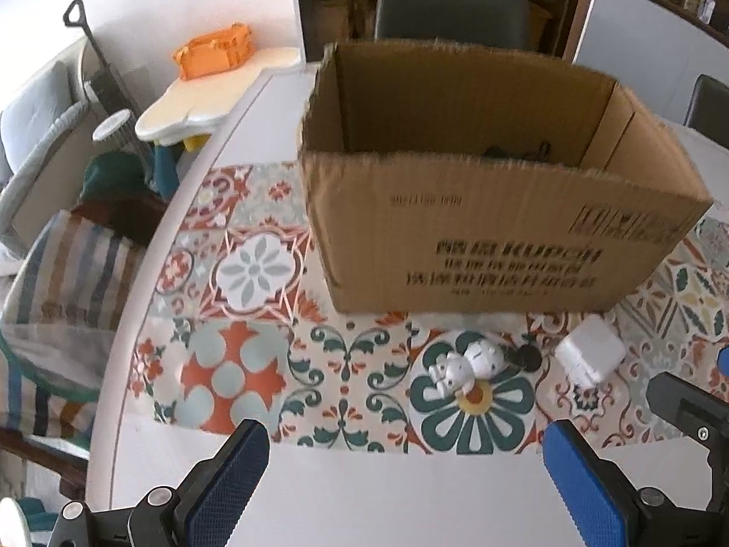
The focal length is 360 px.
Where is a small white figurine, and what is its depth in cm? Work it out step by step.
Position in the image: (453, 374)
Endpoints: (435, 384), (501, 351)
Span in pixels = sqrt((501 - 435)**2 + (384 - 351)**2) = 74 px
Actual span ~ 4.9 cm
Depth = focal length * actual span / span in pixels = 360 * 4.9 / 74 = 23.8 cm
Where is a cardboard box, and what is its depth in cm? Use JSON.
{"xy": [424, 224], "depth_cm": 17.1}
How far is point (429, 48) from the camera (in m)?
0.196
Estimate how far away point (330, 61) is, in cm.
18.0
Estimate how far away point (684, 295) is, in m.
0.291
